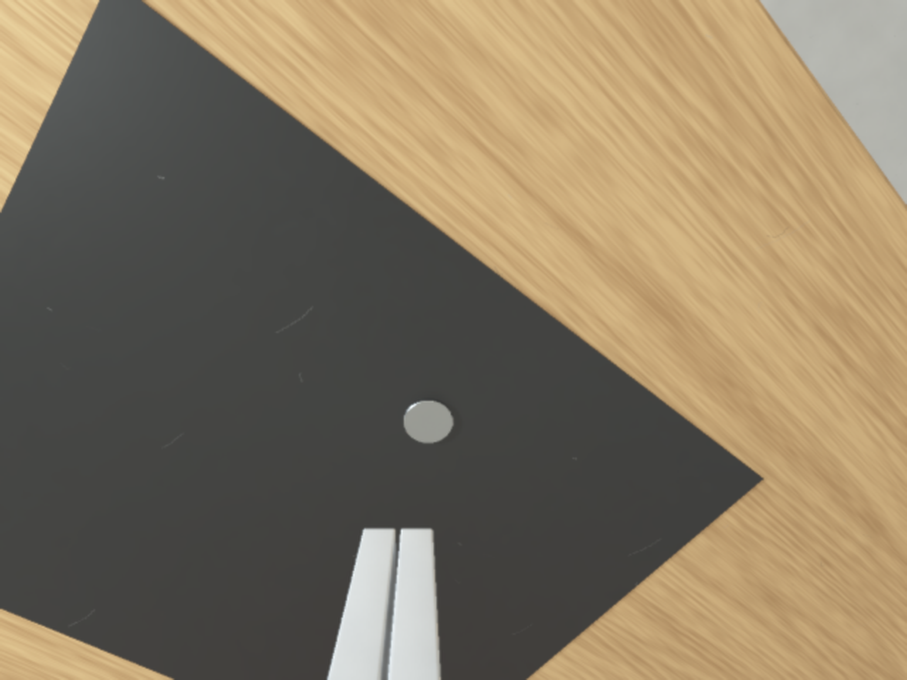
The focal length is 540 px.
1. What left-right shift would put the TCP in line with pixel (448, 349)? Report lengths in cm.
1.2cm right
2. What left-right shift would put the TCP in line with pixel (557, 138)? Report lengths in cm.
4.5cm right
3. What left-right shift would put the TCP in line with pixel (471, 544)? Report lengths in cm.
2.1cm right
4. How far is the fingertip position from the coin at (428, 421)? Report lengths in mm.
90mm
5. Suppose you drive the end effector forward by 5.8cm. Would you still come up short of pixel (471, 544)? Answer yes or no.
yes
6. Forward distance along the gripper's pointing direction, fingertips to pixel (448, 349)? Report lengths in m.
0.089m
